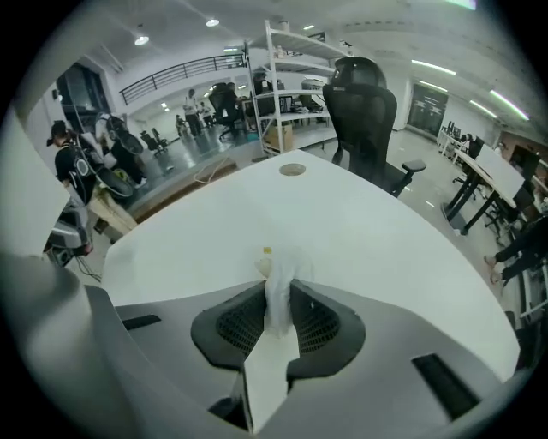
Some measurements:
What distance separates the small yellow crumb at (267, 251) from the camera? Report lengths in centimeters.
15.8 cm
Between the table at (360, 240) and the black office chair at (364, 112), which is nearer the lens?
The table
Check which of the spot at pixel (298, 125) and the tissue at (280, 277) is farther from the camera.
The spot at pixel (298, 125)
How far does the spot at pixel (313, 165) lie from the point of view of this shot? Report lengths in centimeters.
28.4 cm
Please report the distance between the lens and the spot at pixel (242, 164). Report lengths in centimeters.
207.0 cm
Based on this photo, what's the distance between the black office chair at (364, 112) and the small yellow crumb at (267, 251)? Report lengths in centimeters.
68.0 cm
